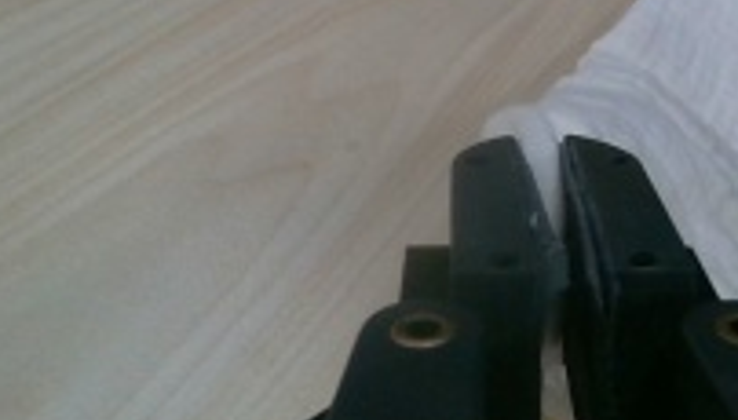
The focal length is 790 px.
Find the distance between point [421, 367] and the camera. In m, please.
0.07 m
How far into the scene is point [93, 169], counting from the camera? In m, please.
0.19 m
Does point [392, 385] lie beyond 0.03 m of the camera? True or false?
true
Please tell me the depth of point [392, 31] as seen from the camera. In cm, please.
24 cm
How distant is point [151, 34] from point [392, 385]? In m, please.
0.17 m
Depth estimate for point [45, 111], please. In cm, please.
19 cm
